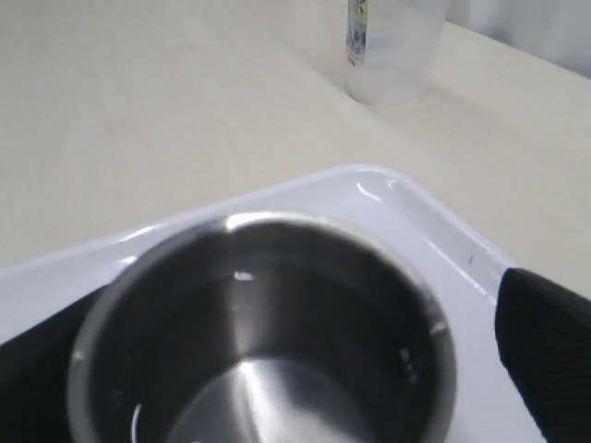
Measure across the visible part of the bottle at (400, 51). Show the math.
True size ≈ 6.9 cm
Edges: (347, 51), (435, 51)
Size in the image = 435 - 347 = 88 px
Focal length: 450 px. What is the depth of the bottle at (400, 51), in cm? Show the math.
Distance from the camera = focal length × true size / size in the image = 450 × 6.9 / 88 = 35.3 cm
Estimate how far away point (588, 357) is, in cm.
7.8
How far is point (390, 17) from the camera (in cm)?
33.1
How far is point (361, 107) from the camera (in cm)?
36.3
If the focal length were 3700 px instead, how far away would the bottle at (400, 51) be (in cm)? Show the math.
Distance from the camera = focal length × true size / size in the image = 3700 × 6.9 / 88 = 290.1 cm
